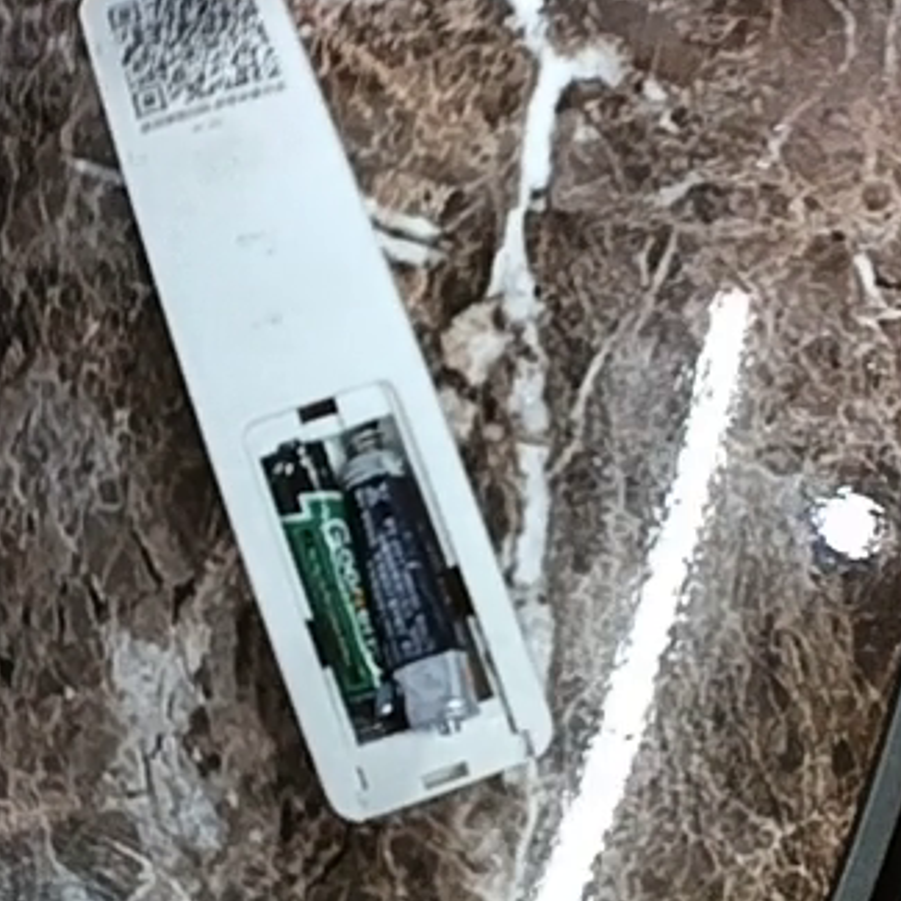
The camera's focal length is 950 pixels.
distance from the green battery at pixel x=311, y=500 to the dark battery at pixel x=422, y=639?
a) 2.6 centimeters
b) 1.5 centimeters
a
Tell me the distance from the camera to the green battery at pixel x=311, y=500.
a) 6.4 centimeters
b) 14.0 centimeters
b
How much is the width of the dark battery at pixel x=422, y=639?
1.1 centimeters
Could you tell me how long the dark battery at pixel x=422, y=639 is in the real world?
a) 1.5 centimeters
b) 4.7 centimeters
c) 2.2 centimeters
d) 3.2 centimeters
b
